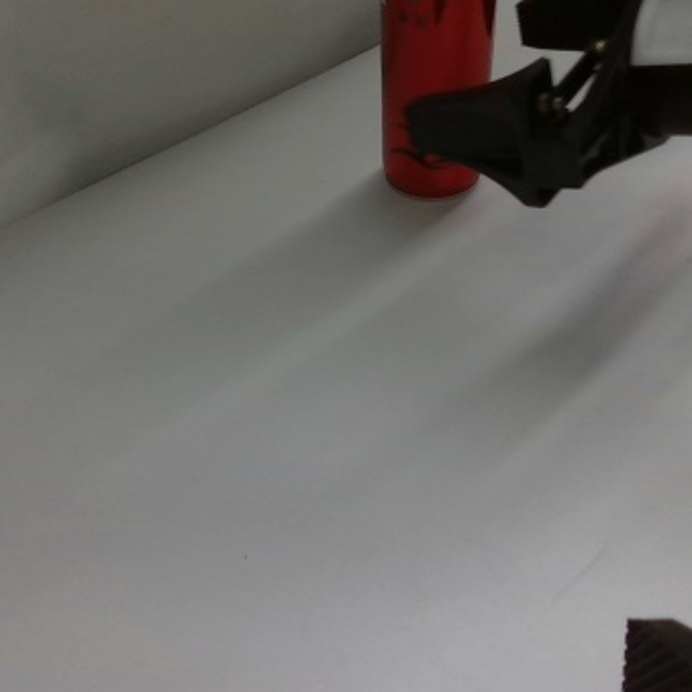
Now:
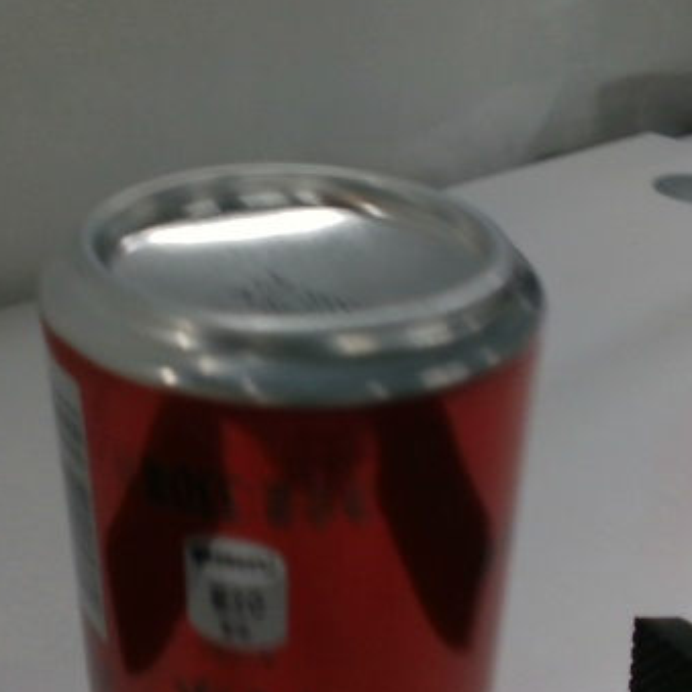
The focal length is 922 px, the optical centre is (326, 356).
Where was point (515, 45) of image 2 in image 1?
out of view
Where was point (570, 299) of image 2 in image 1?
hidden
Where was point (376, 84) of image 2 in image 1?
out of view
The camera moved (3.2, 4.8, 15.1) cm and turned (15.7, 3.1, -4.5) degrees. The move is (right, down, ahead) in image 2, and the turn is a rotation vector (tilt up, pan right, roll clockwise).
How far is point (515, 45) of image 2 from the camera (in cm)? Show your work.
Same point in image 1: out of view, so can't triangulate
Depth by eye ≈ 60.3 cm
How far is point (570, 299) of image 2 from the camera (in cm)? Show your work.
Same point in image 1: hidden, so can't triangulate
Depth by eye ≈ 43.3 cm
